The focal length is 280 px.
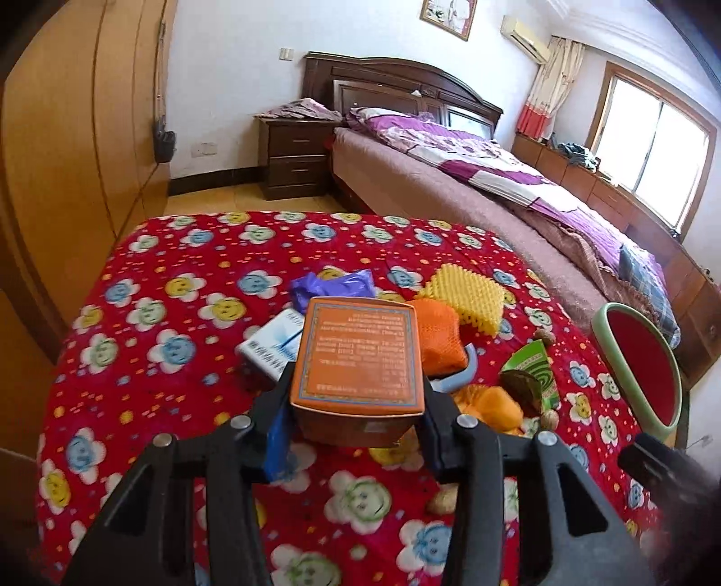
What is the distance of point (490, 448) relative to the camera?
0.205 ft

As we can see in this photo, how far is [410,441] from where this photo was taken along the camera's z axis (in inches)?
6.25

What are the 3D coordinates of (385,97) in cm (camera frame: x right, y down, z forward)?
(20.8, -145.9, 162.4)

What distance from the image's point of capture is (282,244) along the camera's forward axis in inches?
11.54

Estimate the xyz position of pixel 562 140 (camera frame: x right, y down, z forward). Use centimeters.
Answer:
(246.3, -189.3, 223.5)

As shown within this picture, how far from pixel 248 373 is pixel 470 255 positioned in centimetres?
30.3

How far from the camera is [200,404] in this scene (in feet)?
0.493

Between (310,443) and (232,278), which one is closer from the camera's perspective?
(310,443)

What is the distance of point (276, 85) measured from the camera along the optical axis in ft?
4.461

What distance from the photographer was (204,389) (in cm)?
15.9

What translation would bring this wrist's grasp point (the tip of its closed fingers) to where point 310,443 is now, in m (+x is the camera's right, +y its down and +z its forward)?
(-0.028, 0.052, 0.019)

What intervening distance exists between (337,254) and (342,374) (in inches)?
8.60

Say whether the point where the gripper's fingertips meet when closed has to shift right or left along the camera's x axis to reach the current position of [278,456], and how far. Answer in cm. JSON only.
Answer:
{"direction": "left", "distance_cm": 2.4}

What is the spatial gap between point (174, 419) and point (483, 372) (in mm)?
234

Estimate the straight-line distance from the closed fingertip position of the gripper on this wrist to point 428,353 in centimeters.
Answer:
6.8

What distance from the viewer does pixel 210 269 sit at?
0.808ft

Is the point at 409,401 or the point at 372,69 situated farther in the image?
the point at 372,69

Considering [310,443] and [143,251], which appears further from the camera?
[143,251]

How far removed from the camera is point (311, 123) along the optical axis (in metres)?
1.376

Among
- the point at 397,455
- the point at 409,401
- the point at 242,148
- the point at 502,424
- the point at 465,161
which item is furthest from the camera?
the point at 242,148

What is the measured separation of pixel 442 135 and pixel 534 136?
1.861m

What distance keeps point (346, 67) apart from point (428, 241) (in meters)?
1.860

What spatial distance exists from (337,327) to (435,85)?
2539mm

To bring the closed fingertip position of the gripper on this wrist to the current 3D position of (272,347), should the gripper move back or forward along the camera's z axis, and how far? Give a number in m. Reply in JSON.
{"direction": "forward", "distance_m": 0.040}

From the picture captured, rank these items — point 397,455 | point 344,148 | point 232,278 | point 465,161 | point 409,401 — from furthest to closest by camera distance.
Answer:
point 344,148 > point 465,161 > point 232,278 > point 397,455 > point 409,401

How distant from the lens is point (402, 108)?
1707 millimetres

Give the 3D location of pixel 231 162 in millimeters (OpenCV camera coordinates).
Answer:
(-857, -925, 1585)
